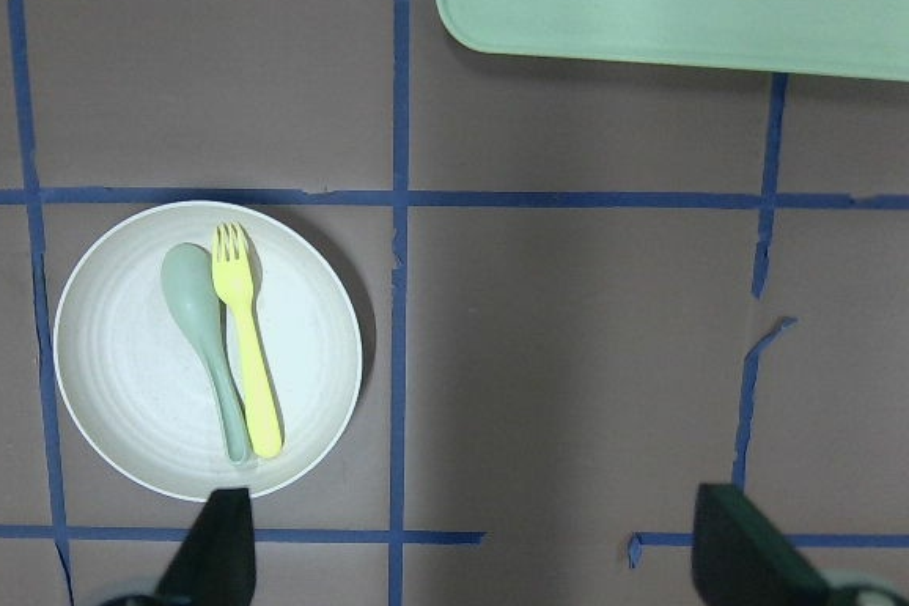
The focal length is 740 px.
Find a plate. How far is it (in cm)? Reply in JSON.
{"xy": [131, 376], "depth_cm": 49.7}
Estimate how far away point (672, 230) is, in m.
0.48
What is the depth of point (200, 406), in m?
0.50
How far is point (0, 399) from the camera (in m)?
0.50
